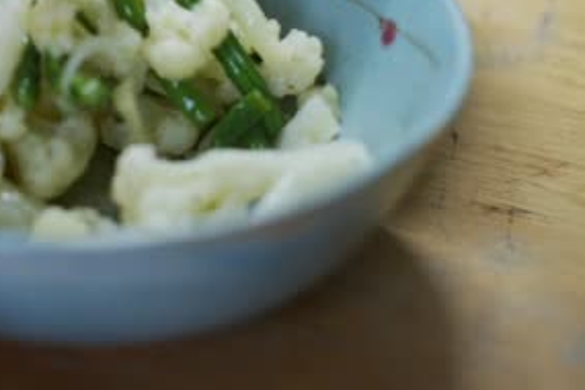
In this photo, of the spot at pixel (530, 56) and the bowl rim, the more distant one is the spot at pixel (530, 56).
The cauliflower floret at (222, 181) sits 40.7 centimetres from the camera.
The spot at pixel (169, 191) appears at a camera distance of 40.0 centimetres.
The depth of the spot at pixel (70, 142) is 43.3 centimetres.
